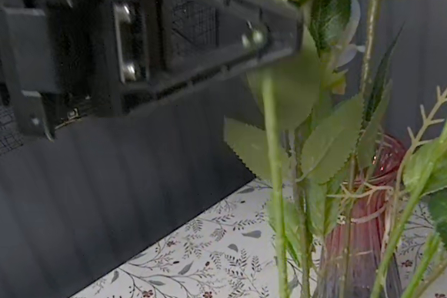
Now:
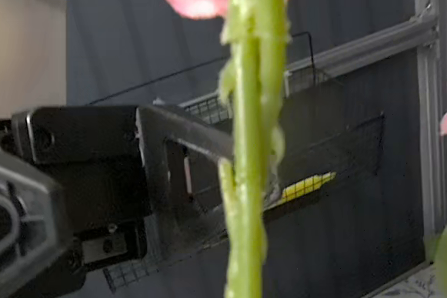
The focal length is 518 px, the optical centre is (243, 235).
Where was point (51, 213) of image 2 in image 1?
moved
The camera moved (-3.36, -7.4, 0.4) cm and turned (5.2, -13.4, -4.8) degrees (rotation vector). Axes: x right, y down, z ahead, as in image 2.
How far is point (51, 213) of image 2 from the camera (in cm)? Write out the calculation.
Same point in image 1: it moved, so can't triangulate
Estimated depth ≈ 12.0 cm
